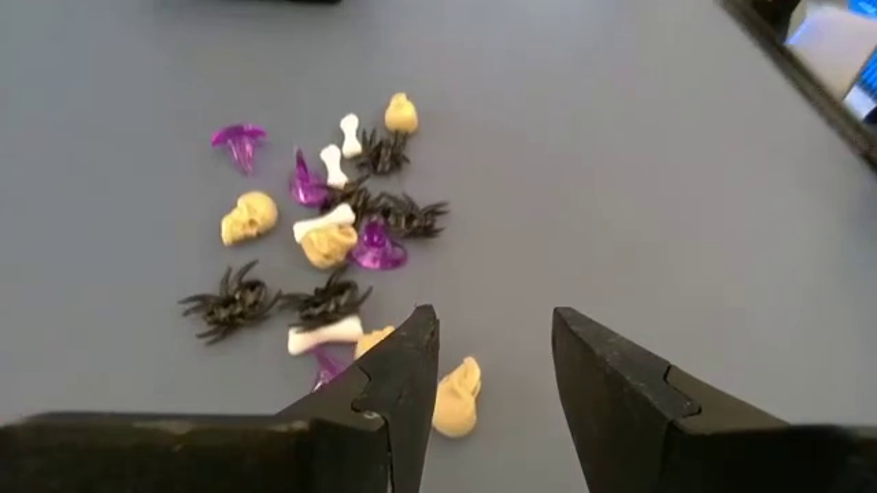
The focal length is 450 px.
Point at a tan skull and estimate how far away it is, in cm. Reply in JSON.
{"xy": [251, 219], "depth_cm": 17.0}
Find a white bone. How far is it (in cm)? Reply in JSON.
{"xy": [343, 330], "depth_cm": 14.9}
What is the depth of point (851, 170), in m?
0.224
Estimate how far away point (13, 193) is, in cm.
18.2
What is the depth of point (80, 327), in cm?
14.9
